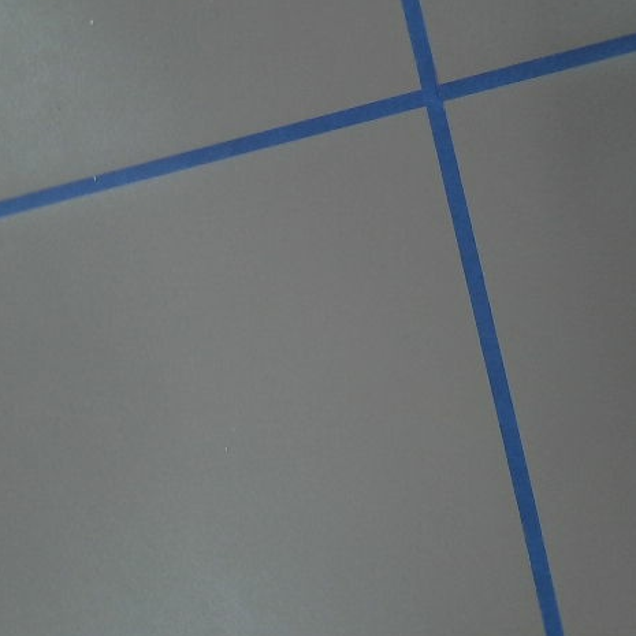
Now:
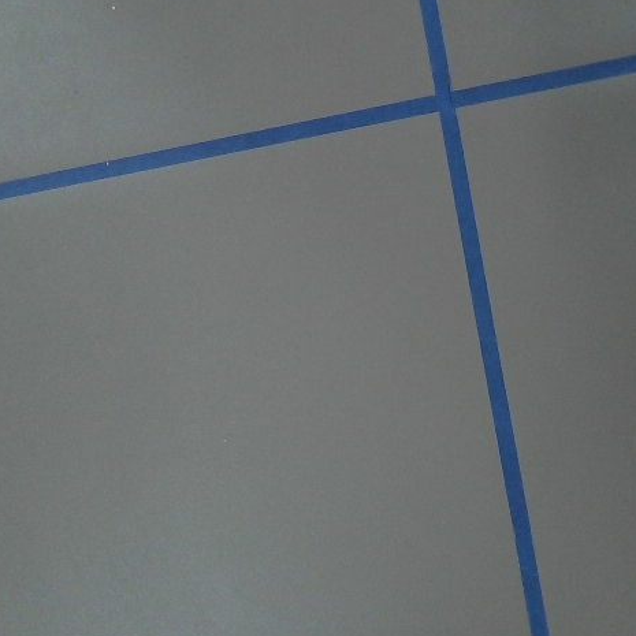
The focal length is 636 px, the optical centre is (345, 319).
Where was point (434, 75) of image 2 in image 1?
[419, 69]
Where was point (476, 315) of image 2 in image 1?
[475, 312]
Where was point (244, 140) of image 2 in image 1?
[229, 147]
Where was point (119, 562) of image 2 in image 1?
[130, 577]
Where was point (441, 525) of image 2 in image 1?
[449, 527]
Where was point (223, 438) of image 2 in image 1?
[226, 449]
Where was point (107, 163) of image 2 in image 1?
[94, 178]
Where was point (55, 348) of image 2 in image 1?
[54, 366]
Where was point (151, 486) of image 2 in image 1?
[156, 500]
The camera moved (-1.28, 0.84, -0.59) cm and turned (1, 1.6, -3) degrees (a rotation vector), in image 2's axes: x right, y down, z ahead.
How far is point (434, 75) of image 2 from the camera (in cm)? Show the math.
In image 1: (419, 69)
Lens distortion: small
Corrected for the turn = (419, 69) rotated by (-1, -1.6, 3) degrees = (413, 86)
Parallax in x = 413 − 434 = -21 px
Pixels from centre = 413 − 345 = 68 px
Depth = (focal length × move right − pixels from centre × move ahead) / parallax = (636 × (-1.28) − 68 × (-0.59)) / (-21) = (-814.08 − (-40.12)) / (-21) = -773.96 / (-21) = 36.9 cm
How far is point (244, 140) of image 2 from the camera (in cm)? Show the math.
In image 1: (229, 147)
Lens distortion: small
Corrected for the turn = (229, 147) rotated by (-1, -1.6, 3) degrees = (220, 152)
Parallax in x = 220 − 244 = -24 px
Pixels from centre = 220 − 345 = -125 px
Depth = (focal length × move right − pixels from centre × move ahead) / parallax = (636 × (-1.28) − (-125) × (-0.59)) / (-24) = (-814.08 − 73.75) / (-24) = -887.83 / (-24) = 37.0 cm
